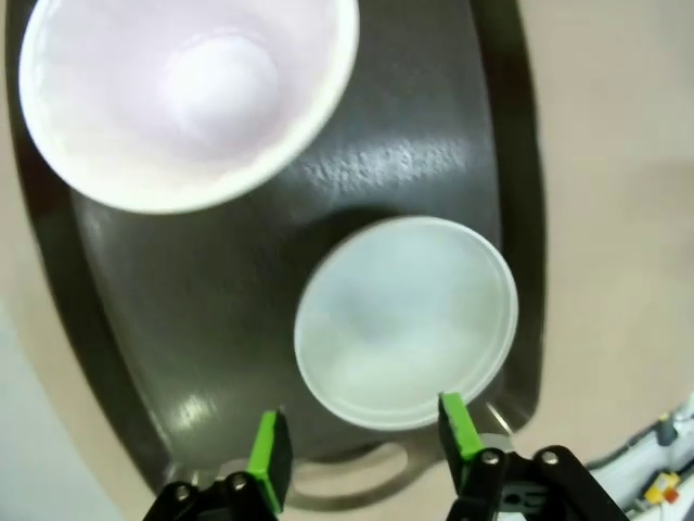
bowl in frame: True.
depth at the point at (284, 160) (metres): 0.10
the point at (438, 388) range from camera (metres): 0.21
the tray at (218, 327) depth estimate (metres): 0.22
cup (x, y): (185, 91)
